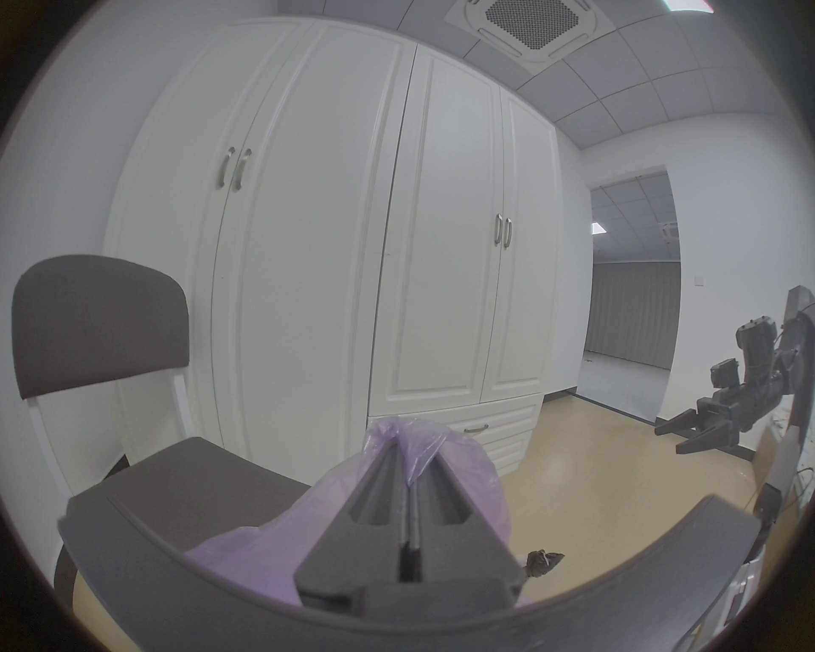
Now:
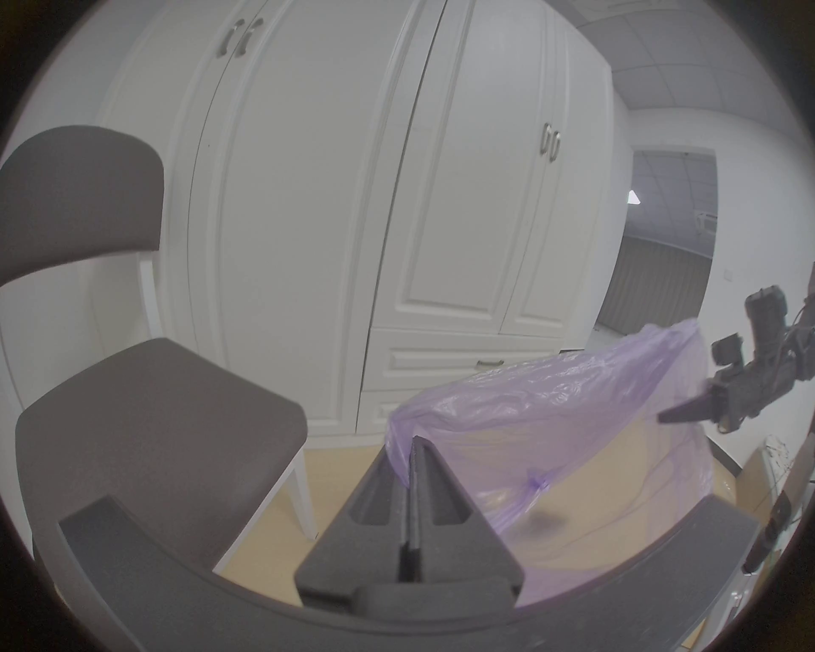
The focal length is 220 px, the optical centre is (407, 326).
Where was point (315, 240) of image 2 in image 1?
[317, 354]
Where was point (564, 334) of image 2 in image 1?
[543, 387]
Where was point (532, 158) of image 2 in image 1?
[488, 249]
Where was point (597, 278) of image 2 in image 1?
[574, 318]
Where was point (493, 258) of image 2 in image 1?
[464, 344]
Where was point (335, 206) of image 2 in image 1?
[330, 327]
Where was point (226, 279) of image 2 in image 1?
[246, 387]
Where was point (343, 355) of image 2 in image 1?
[347, 441]
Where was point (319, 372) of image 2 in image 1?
[328, 456]
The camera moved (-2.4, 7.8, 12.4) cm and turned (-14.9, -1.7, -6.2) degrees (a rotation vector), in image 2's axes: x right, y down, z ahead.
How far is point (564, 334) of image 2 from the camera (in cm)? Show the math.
Match in image 1: (543, 387)
Lens distortion: too large to triangulate
Estimated depth ≈ 78.7 cm
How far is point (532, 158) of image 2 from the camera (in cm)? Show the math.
Match in image 1: (488, 249)
Lens distortion: too large to triangulate
Estimated depth ≈ 45.0 cm
